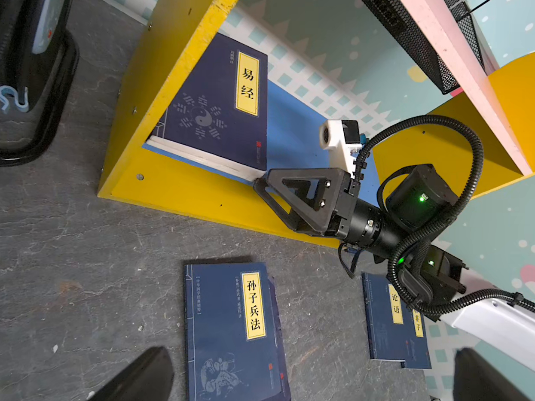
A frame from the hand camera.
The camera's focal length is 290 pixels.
Along the gripper frame's vertical axis, how far is the thin navy book located at (211, 128) from where the gripper points (mm)?
Up 9 millimetres.
distance left right from fingers to the thin navy book located at (211, 128)?
A) left 113 millimetres B) right 113 millimetres
A
Along the line the hand is pointing, how far ahead of the fingertips does the thin navy book located at (211, 128) lie?
A) 273 millimetres B) 492 millimetres
A
